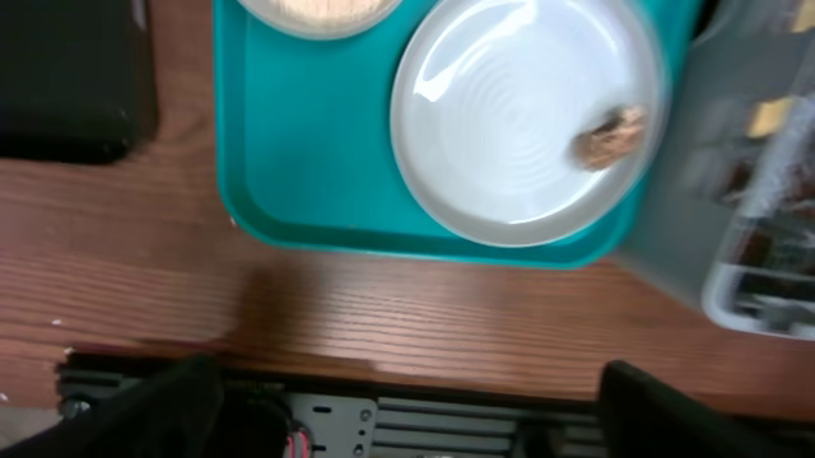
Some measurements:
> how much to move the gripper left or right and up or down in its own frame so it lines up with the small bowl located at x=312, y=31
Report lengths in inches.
left by 2.2in, up by 2.8in
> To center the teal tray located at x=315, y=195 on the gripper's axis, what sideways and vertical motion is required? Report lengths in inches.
left by 2.7in, down by 1.5in
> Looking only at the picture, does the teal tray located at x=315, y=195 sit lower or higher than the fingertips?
higher
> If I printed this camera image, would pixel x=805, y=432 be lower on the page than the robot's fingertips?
yes
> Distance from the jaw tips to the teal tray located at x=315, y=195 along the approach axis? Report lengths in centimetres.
around 21.0cm
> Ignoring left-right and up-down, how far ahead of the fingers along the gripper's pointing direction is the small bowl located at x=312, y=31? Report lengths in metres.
around 0.197m
